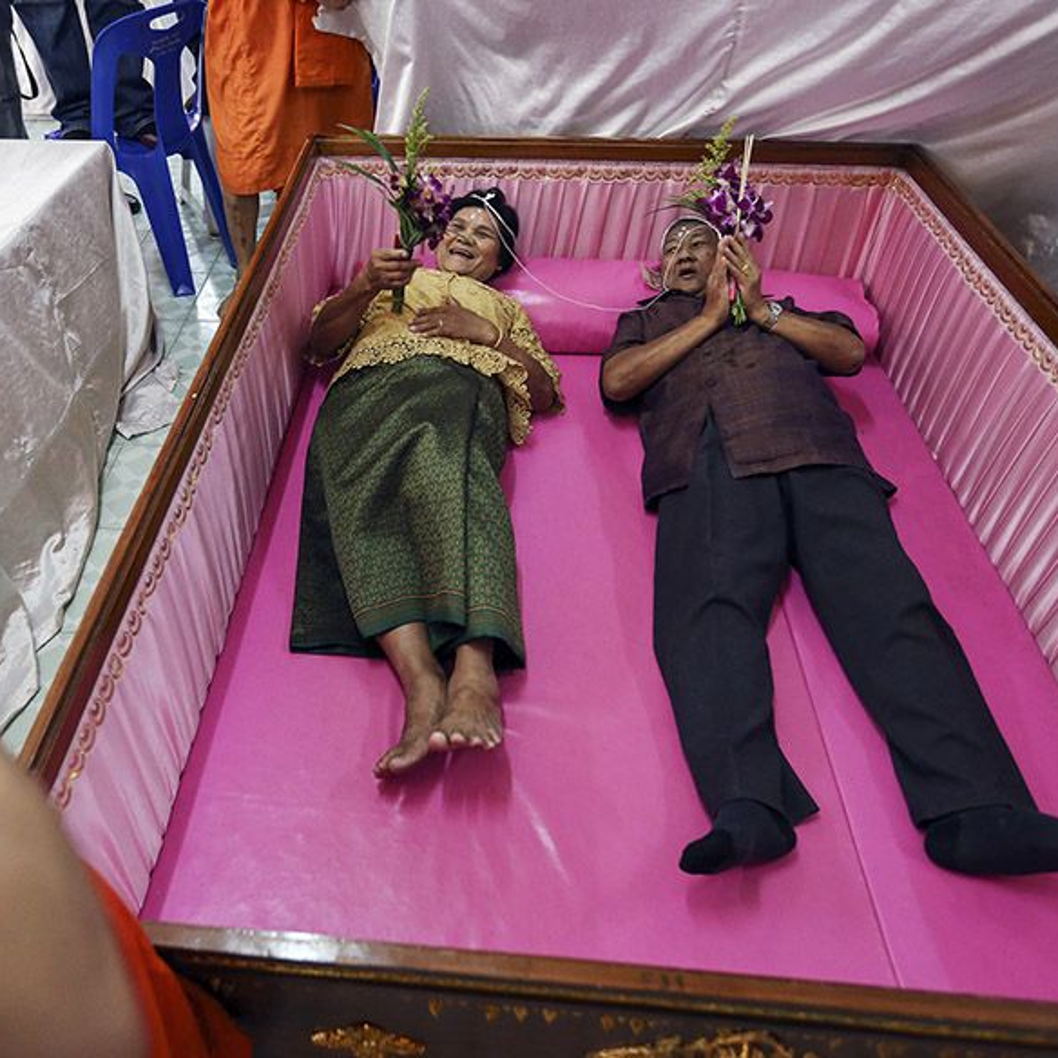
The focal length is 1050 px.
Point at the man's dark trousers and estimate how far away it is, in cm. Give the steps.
Pixel: (854, 613)
Edge pixels: (669, 493), (977, 805)
Size in pixels = √((977 − 669)² + (805 − 493)²) = 438 px
Real size ≈ 69.8 cm
Distance = focal length × real size ÷ size in pixels = 1050 × 69.8 ÷ 438 = 167.3 cm
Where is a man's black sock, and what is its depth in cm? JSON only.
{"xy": [1019, 843], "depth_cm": 136.7}
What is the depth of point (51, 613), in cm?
208.8
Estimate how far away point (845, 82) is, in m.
2.411
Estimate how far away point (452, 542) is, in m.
1.730
